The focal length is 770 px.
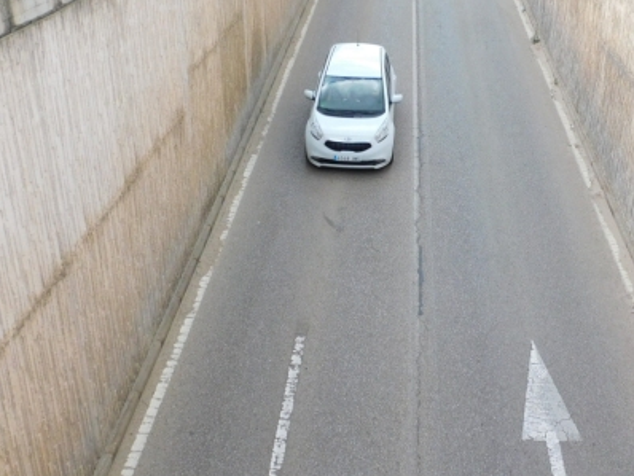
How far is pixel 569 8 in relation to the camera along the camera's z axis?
1942cm

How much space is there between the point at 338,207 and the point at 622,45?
21.2ft

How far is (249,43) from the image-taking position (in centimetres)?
1780

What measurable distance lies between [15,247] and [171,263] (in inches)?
195

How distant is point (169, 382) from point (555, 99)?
1315 centimetres

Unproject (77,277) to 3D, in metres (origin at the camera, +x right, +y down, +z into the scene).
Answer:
(-2.55, 0.41, 8.62)

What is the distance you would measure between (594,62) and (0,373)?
46.2ft

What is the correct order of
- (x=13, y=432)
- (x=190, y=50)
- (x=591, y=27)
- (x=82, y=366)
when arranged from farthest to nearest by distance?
(x=591, y=27) → (x=190, y=50) → (x=82, y=366) → (x=13, y=432)

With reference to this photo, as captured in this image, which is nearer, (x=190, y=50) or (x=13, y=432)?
(x=13, y=432)

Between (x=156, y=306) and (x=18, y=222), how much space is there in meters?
4.43

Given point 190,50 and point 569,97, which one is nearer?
point 190,50

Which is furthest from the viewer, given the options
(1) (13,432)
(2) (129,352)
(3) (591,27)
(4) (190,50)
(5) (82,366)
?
(3) (591,27)

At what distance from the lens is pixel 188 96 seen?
12894mm

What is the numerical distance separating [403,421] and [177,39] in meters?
6.72

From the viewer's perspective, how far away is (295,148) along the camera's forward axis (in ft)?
56.1

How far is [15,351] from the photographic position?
287 inches

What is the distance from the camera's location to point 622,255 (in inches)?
513

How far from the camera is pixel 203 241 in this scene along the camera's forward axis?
45.2 ft

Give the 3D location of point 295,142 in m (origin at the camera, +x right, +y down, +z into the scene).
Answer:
(-0.47, -2.19, 17.40)

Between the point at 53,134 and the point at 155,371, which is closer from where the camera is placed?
the point at 53,134

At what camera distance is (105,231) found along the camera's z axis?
9.38 meters

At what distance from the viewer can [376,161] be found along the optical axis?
15795mm

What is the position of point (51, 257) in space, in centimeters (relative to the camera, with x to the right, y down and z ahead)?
(-260, 17, 795)
